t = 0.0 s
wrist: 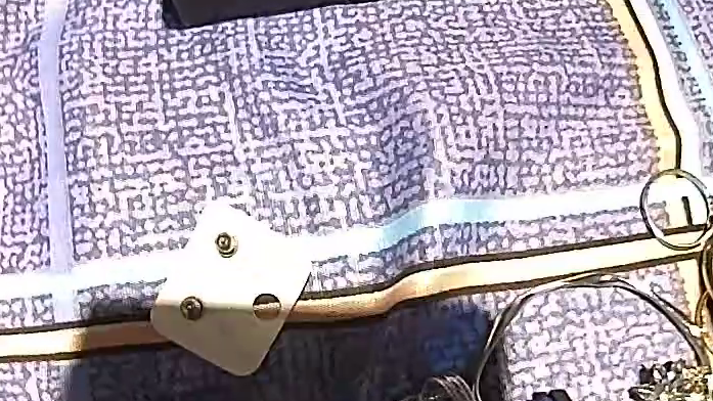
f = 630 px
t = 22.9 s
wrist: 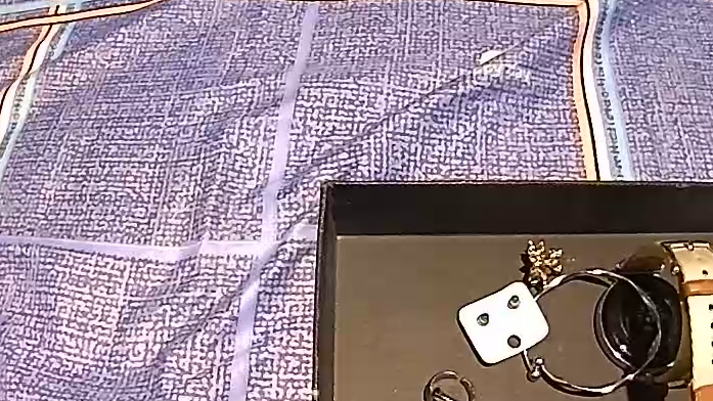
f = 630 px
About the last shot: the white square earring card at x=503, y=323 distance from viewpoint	0.236 m
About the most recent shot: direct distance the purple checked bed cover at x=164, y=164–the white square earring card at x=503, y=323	0.165 m
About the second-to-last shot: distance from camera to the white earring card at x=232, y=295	0.125 m
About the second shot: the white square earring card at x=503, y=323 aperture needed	0.032 m
